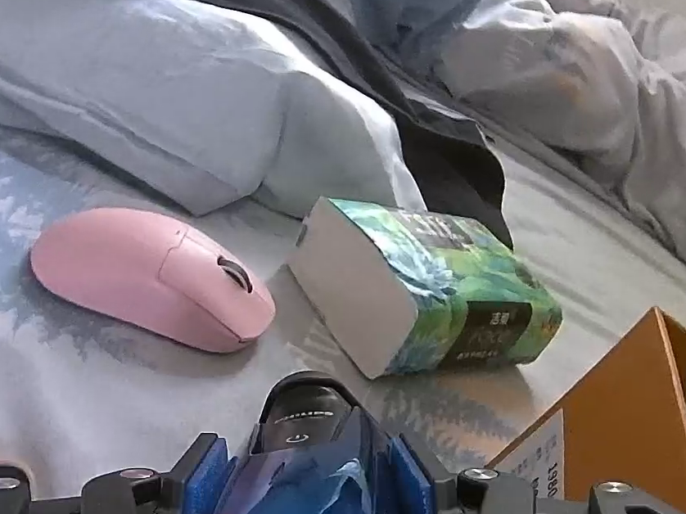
Measured from the camera, the pink mouse is twenty-two centimetres away.
Measured from the camera, the box near <412, 292> is twenty-four centimetres away.
Tip to tip, the pink mouse measures about ten centimetres.
